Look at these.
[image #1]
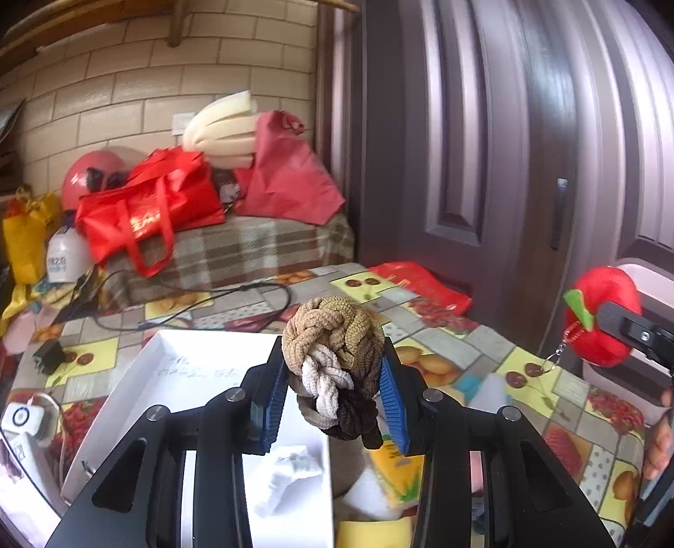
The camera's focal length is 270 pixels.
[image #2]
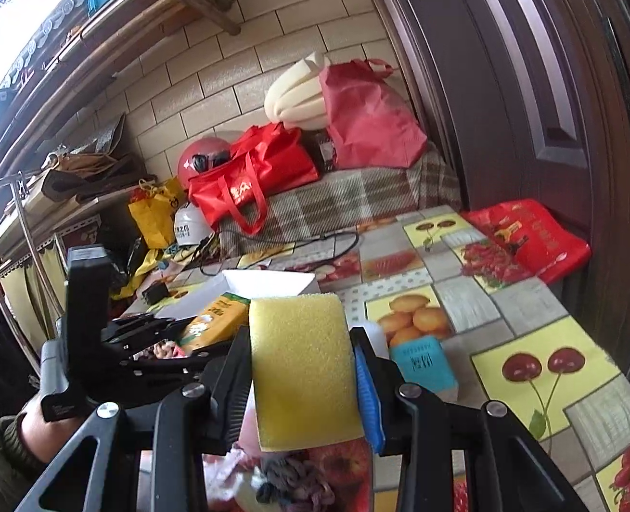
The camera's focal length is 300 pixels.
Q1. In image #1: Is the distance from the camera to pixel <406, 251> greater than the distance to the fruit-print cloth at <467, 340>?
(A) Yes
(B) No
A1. A

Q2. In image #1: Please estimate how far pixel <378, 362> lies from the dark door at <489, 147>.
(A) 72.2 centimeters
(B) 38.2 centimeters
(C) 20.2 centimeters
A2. A

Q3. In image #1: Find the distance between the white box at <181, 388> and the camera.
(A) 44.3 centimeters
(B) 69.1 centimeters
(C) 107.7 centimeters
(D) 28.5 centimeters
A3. D

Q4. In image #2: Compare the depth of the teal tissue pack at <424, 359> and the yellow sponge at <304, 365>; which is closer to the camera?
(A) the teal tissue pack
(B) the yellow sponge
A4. B

